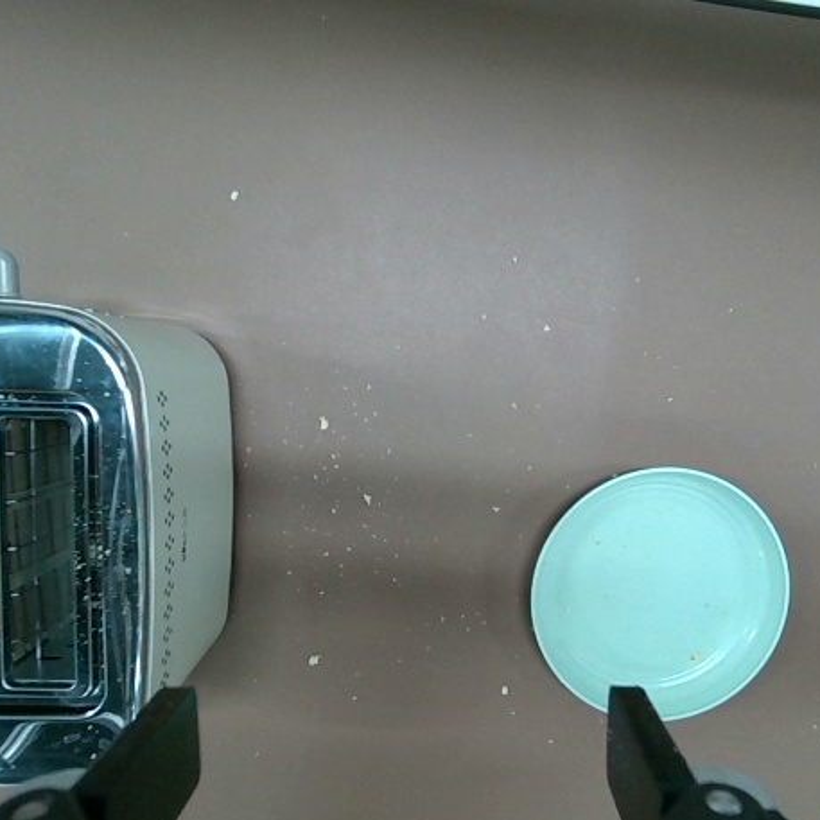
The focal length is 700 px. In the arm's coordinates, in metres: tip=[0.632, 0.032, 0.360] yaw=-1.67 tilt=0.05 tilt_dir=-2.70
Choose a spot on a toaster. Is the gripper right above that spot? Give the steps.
Toaster: at (90, 413)
Going straight down, the gripper lands at: (424, 459)
Offset right in the image ~ -0.158 m
Offset up in the image ~ 0.055 m
Image right, in the arm's axes = (cos(yaw), sin(yaw)) = (cos(-1.67), sin(-1.67)) = (-0.099, -0.995)
Image up, in the arm's axes = (-sin(yaw), cos(yaw)) = (0.995, -0.099)
Move = offset right * image right + offset up * image up = -0.158 * (-0.099, -0.995) + 0.055 * (0.995, -0.099) = (0.070, 0.152) m
New position = tip + move = (0.632, 0.032) + (0.070, 0.152) = (0.702, 0.184) m
Distance to move = sqrt(0.070**2 + 0.152**2) = 0.167 m
Lined up (within 0.02 m)? 0.167 >= 0.02, so no
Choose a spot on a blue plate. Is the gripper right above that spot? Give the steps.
Blue plate: at (661, 591)
Going straight down, the gripper lands at: (424, 459)
Offset right in the image ~ 0.184 m
Offset up in the image ~ -0.107 m
Image right, in the arm's axes = (cos(yaw), sin(yaw)) = (cos(-1.67), sin(-1.67)) = (-0.099, -0.995)
Image up, in the arm's axes = (-sin(yaw), cos(yaw)) = (0.995, -0.099)
Move = offset right * image right + offset up * image up = 0.184 * (-0.099, -0.995) + (-0.107) * (0.995, -0.099) = (-0.125, -0.172) m
New position = tip + move = (0.632, 0.032) + (-0.125, -0.172) = (0.507, -0.140) m
Distance to move = sqrt((-0.125)**2 + (-0.172)**2) = 0.213 m
Lined up (within 0.02 m)? 0.213 >= 0.02, so no
